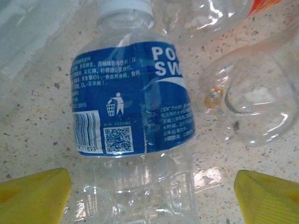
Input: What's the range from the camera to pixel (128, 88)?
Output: 7.5cm
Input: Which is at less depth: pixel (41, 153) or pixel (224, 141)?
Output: pixel (41, 153)
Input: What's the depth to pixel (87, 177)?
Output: 12.9cm
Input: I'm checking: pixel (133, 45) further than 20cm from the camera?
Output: nope
